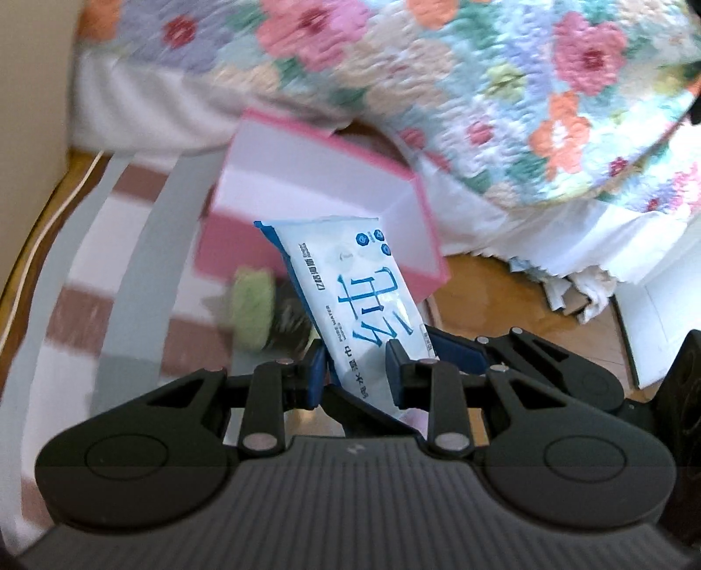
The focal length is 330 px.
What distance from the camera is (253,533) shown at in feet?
0.121

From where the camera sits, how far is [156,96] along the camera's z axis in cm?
32.1

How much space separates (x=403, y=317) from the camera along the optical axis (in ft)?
0.535

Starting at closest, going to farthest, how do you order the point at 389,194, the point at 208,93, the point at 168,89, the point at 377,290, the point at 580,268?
the point at 377,290, the point at 168,89, the point at 208,93, the point at 389,194, the point at 580,268

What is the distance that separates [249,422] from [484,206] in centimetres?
54.0

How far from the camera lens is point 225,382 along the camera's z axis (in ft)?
0.287

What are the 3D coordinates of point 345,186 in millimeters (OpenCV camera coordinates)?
(-10, -133, 495)

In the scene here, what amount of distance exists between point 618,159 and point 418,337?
1.921 feet

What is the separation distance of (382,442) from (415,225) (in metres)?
0.439

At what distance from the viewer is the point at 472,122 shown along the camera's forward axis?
1.381 feet

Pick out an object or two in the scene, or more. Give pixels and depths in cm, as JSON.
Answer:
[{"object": "wet wipes pack", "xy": [350, 280], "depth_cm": 15.8}, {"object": "floral quilt", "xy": [503, 88], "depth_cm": 36.8}, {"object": "open pink box", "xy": [324, 184], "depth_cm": 49.0}]

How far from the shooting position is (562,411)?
6.3 cm

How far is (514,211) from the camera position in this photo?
529 millimetres

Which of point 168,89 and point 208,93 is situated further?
point 208,93

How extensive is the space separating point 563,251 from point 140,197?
2.648 feet

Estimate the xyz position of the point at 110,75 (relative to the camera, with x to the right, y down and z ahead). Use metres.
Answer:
(-0.271, -0.221, 0.238)

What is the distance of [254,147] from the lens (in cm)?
42.1

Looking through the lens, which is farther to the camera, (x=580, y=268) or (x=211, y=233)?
(x=580, y=268)
